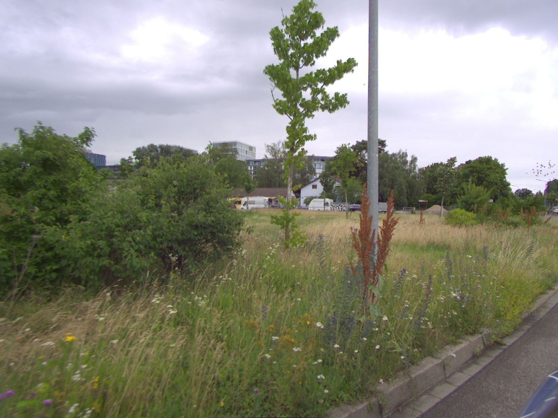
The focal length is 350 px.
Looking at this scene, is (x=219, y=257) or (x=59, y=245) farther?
(x=219, y=257)

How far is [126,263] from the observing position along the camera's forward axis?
6.12m

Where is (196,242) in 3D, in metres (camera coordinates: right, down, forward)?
(-1.24, 0.48, 5.18)

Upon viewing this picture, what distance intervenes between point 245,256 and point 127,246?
2603mm

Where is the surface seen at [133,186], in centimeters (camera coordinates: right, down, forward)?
(-210, -32, 500)

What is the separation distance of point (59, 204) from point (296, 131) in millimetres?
4236

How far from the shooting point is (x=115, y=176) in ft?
18.3

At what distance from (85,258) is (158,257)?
1.64 metres

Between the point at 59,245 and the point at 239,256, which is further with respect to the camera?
the point at 239,256

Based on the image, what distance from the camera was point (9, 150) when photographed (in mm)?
4624

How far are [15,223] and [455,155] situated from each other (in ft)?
111

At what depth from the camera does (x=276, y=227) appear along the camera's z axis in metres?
17.7

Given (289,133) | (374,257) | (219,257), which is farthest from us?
(374,257)

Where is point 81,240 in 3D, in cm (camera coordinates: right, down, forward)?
(-222, 35, 392)

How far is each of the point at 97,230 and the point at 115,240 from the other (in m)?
0.34

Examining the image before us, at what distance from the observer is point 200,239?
504 cm

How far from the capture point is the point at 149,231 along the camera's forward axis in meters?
4.32

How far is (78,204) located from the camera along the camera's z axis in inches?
162

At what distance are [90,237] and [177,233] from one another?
1.07 m

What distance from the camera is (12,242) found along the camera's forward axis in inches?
168

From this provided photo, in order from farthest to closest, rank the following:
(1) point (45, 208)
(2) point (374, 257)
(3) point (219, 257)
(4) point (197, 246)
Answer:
1. (2) point (374, 257)
2. (3) point (219, 257)
3. (4) point (197, 246)
4. (1) point (45, 208)

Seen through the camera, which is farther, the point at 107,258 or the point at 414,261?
the point at 414,261

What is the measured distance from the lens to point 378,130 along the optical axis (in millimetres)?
4488
